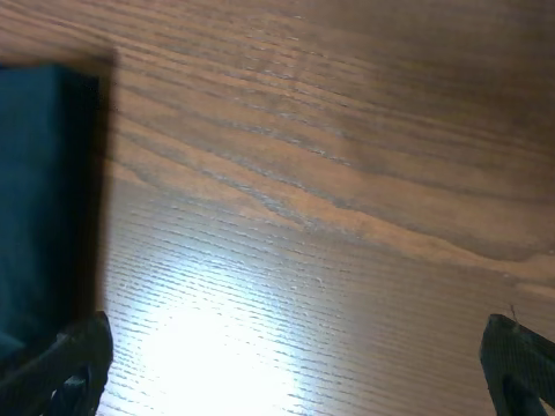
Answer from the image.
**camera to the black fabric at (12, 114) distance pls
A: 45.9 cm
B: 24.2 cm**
B

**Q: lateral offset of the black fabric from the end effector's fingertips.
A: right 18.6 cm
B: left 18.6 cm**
B

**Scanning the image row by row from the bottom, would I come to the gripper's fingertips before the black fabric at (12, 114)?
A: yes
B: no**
A

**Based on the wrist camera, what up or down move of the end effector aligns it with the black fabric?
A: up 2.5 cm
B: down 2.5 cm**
A

